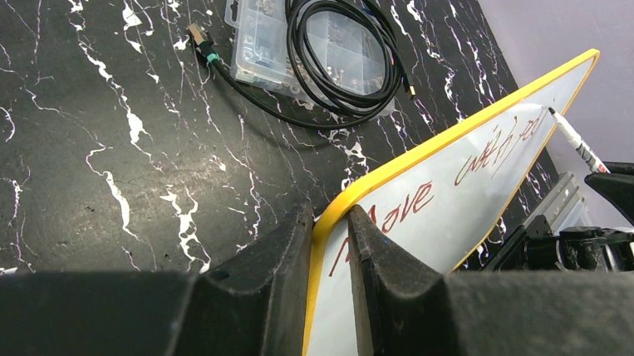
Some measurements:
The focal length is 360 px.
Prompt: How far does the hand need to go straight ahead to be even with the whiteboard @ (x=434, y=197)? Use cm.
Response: 4.2 cm

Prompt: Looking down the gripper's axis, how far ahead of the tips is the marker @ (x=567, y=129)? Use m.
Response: 0.141 m

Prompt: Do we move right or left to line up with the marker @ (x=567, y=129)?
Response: right

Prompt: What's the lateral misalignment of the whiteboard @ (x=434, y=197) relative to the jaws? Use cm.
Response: right: 6.3 cm

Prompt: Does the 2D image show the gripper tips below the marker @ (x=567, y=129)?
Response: yes

